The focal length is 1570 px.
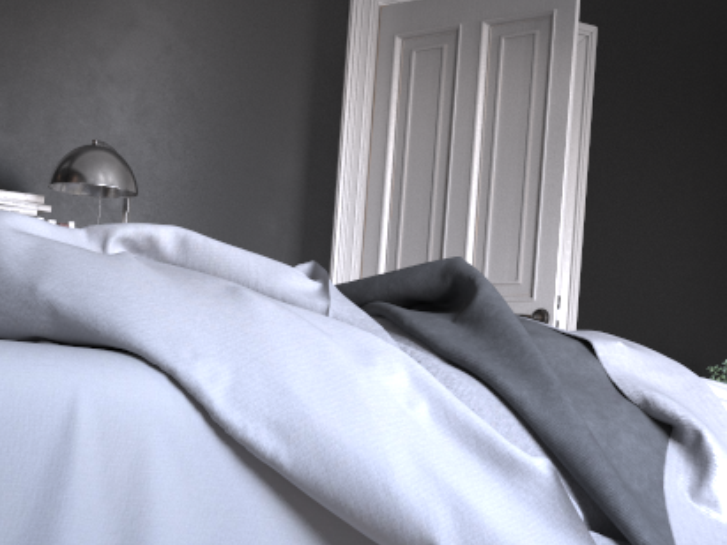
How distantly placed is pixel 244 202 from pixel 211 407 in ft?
14.6

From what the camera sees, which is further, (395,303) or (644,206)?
(644,206)

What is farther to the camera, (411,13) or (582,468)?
(411,13)

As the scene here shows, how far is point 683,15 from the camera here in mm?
8073

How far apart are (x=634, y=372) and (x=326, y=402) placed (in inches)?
25.6

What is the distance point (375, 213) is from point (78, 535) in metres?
4.86

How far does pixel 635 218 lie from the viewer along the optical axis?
7852 millimetres

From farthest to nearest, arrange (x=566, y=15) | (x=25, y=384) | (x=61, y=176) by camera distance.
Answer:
(x=566, y=15) → (x=61, y=176) → (x=25, y=384)

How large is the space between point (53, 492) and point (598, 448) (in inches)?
33.2

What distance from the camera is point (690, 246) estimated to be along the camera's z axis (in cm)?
804

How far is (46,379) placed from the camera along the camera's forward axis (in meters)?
2.17

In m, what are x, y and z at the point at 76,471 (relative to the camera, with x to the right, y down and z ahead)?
(-0.40, 0.28, 2.16)

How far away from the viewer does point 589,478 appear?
7.86ft

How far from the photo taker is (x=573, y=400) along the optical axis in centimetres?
256

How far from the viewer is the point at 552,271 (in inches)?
246

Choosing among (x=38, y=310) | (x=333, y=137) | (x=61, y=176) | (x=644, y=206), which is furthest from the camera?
(x=644, y=206)

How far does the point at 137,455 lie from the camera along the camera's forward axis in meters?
2.22

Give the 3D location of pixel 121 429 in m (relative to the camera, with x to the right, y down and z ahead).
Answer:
(-0.34, 0.22, 2.21)

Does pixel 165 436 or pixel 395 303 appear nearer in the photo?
pixel 165 436

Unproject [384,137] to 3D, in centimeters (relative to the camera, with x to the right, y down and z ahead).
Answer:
(9, -59, 698)

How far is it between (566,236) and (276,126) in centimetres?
164

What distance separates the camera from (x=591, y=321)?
7.67 meters

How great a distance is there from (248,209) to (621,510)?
4.47m
